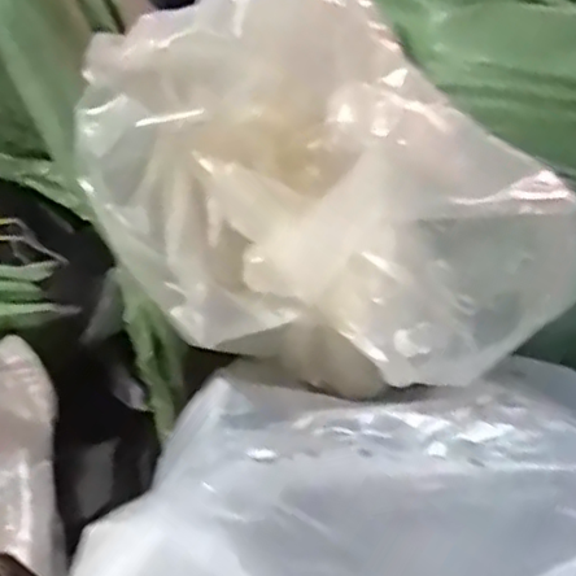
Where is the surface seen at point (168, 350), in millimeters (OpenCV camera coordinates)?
(-93, 49, 616)

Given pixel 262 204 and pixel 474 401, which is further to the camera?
pixel 262 204

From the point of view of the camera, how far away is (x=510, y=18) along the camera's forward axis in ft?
2.18

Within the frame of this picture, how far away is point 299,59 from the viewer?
55.1cm

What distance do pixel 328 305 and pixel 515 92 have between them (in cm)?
28.4

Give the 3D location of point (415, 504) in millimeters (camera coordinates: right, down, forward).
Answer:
(67, 113, 415)

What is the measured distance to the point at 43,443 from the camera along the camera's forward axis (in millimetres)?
618

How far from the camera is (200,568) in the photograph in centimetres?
39.4

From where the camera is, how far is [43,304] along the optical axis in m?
0.66

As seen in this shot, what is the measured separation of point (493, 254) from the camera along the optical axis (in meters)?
0.51

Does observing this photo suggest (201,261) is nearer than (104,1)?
Yes

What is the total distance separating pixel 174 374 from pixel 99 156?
17.6 centimetres

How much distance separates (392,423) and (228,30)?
0.905ft

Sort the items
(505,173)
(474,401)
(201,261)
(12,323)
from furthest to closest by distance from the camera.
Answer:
(12,323) → (201,261) → (474,401) → (505,173)

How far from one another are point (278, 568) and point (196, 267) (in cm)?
22.9

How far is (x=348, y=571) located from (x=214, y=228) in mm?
254

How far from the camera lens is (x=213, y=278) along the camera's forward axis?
1.855 ft

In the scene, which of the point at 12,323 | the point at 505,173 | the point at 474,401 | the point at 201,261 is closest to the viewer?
the point at 505,173

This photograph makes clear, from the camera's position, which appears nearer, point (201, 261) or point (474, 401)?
point (474, 401)

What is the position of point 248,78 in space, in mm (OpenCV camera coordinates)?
(-28, -147, 556)

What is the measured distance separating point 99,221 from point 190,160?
0.320 feet

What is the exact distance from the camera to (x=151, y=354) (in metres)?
0.61

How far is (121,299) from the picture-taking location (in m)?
0.61
